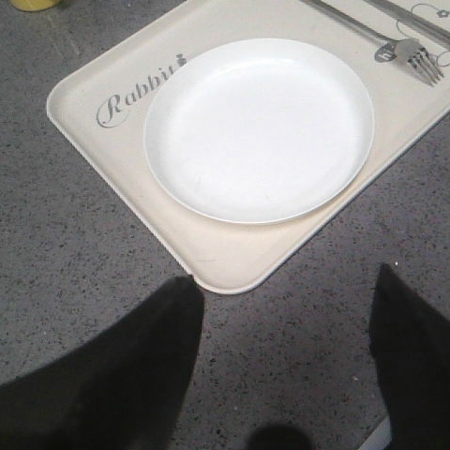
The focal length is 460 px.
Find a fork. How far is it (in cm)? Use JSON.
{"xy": [413, 57], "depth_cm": 41.2}
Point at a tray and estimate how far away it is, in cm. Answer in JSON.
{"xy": [229, 272], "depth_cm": 32.8}
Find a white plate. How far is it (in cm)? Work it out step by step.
Location: (257, 127)
Endpoints: (144, 131), (373, 131)
Apparent size = 373 - 144 = 229 px
True size: about 18.3 cm
Distance from the camera = focal length * true size / apparent size = 460 * 18.3 / 229 = 36.8 cm
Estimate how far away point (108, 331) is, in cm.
8.7
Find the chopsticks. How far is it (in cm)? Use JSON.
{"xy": [427, 29], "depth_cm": 43.0}
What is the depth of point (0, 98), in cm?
42.9
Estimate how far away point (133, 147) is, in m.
0.39
